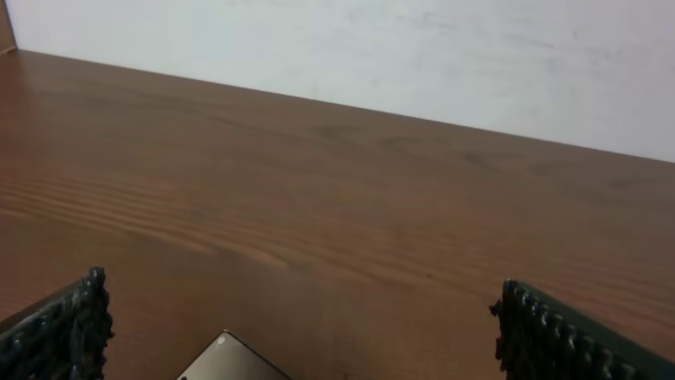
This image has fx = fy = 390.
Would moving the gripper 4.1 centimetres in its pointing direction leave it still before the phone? yes
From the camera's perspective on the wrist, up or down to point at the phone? down
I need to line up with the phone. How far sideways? left: 5.3 centimetres
